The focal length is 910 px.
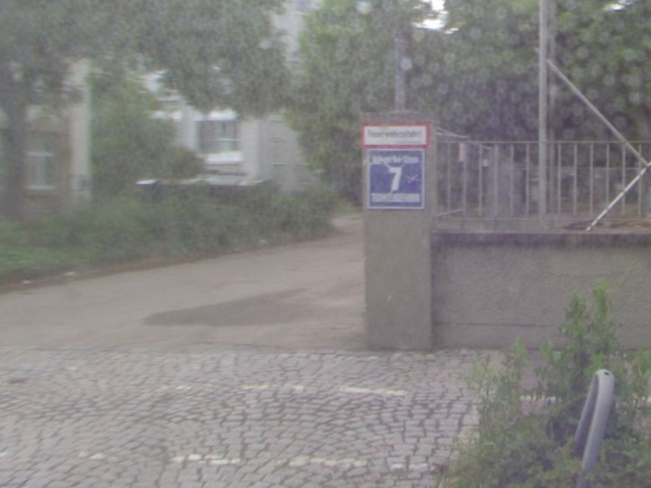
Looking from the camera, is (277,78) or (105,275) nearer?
(105,275)

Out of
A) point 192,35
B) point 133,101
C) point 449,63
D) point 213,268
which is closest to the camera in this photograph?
point 213,268

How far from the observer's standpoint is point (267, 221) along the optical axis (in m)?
22.9

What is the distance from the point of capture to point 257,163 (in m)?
66.7

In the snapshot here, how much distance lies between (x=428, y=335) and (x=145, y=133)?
4967 cm

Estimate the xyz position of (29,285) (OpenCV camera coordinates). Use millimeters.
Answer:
(-3898, 517, 13197)

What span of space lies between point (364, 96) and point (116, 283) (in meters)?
22.7

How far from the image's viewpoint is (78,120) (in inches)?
1569

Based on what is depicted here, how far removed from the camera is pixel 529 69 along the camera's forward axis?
3837cm

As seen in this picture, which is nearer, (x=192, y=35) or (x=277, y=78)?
(x=192, y=35)

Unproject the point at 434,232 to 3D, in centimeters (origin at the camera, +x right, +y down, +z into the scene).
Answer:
(94, -9, 778)

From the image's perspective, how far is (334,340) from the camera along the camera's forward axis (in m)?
8.42

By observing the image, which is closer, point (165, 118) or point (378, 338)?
point (378, 338)

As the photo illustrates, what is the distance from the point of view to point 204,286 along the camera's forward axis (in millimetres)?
13342

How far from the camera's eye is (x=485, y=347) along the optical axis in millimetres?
7795

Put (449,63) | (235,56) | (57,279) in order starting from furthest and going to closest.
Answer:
(449,63) → (235,56) → (57,279)

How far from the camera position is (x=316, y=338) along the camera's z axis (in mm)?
8567

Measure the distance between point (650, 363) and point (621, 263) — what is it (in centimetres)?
86

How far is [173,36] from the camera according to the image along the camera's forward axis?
18868 mm

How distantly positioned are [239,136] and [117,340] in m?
62.3

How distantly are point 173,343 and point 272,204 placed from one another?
14326 millimetres

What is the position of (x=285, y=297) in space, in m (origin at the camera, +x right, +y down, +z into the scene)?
(-0.47, 0.65, 11.99)

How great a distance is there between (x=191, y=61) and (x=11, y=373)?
39.5 ft
